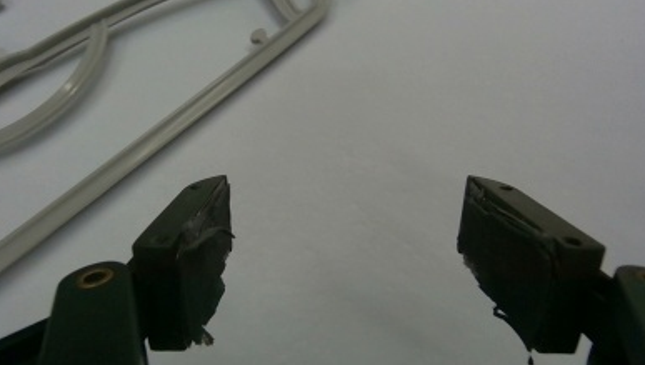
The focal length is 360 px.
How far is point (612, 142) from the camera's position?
18.9 cm

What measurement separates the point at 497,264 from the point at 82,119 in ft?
0.671

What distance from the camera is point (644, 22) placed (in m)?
0.228

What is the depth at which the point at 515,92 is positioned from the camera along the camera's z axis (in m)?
0.202

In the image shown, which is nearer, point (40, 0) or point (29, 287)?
point (29, 287)

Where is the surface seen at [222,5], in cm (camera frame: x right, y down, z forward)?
(-6.3, -11.2, 22.7)

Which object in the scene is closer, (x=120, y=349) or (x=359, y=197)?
(x=120, y=349)

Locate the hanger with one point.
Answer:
[174, 125]

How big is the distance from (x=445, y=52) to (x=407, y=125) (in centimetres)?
5.9

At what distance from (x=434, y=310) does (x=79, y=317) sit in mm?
133

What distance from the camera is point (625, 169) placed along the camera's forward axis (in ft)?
0.599

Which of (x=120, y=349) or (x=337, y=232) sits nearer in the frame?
(x=120, y=349)

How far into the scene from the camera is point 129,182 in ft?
0.569

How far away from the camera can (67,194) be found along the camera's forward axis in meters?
0.170

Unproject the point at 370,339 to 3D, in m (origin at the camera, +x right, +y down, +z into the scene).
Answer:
(0.020, 0.064, 0.147)

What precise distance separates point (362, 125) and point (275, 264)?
3.29 inches

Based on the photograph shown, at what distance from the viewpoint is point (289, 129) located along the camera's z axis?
0.189 m

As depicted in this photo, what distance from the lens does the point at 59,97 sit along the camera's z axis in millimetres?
188
